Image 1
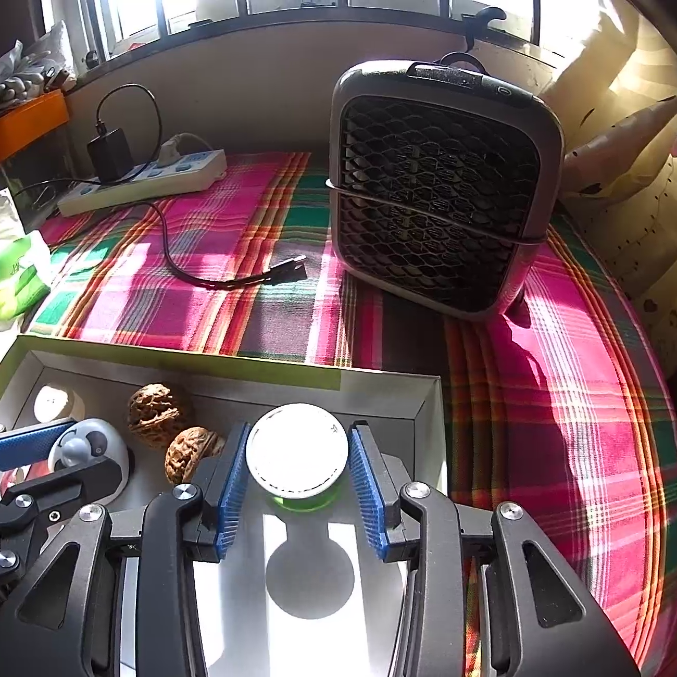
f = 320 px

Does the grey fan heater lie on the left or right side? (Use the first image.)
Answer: right
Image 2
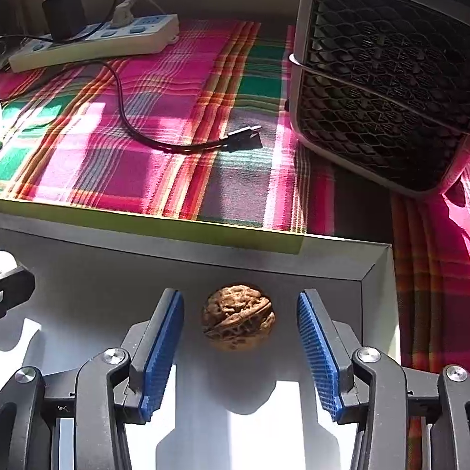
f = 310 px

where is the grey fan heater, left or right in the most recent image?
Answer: right
